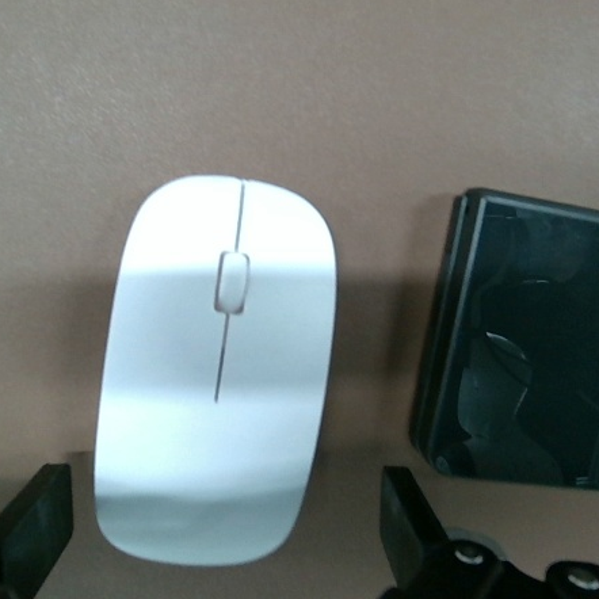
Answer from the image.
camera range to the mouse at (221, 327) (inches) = 5.5
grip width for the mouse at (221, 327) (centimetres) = 6.1
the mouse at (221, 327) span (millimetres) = 112
